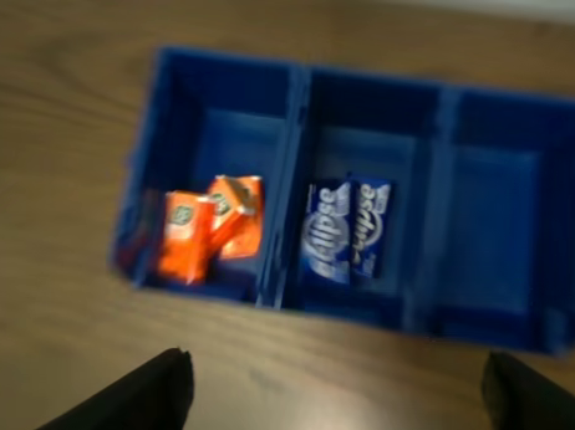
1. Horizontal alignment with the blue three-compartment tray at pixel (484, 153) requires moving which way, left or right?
right
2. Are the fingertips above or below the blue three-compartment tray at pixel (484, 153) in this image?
below
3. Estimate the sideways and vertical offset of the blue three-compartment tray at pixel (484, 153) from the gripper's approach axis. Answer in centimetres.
right by 11.3 cm / down by 3.2 cm
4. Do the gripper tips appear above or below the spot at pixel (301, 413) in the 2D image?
above
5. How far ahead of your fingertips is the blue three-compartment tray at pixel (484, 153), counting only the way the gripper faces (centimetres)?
~25.5 cm
